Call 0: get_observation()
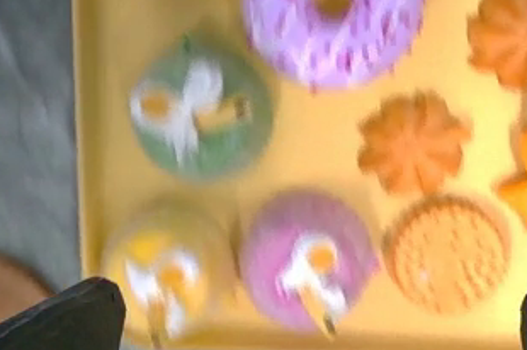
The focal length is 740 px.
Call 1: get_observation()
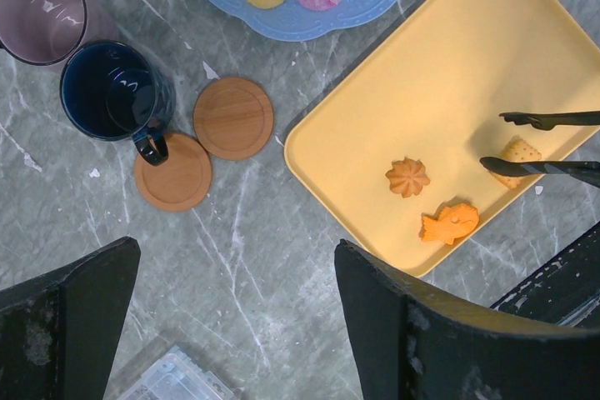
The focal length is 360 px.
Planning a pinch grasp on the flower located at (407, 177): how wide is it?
~1.6 in
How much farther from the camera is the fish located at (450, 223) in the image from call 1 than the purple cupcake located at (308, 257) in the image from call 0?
4.2 in
